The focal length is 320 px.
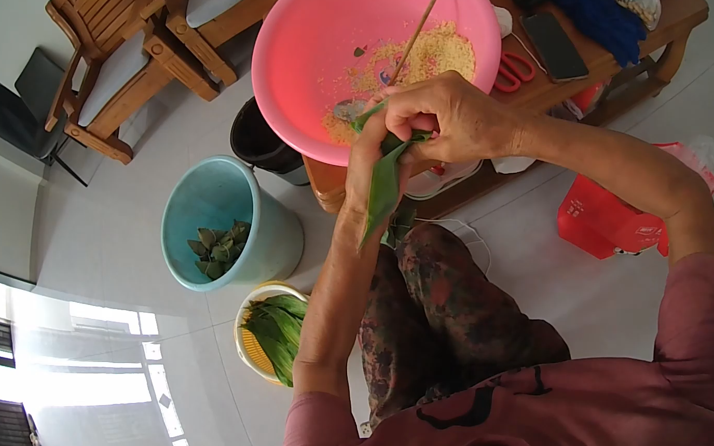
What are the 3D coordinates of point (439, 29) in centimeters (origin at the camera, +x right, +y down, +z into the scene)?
(13.6, -31.1, 43.8)

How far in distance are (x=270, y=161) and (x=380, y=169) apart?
586mm

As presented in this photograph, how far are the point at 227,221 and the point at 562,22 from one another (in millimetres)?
1028

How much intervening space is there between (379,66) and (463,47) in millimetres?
143

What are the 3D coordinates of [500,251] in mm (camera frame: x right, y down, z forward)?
(381, 84, 793)

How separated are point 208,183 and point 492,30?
2.706 ft

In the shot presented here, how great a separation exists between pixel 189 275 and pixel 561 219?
956 millimetres

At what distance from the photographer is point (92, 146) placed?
3.841 ft

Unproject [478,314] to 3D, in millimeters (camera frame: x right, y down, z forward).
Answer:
(171, 134, 419)

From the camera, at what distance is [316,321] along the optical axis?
328 mm

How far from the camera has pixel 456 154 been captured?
0.246m

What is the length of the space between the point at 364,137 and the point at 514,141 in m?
0.129

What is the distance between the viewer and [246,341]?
858 millimetres

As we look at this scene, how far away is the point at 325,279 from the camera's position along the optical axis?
0.326m

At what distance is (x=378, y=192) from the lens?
281mm

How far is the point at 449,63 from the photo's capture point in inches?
16.70

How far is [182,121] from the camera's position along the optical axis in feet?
4.489

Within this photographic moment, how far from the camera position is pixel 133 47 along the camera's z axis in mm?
1029
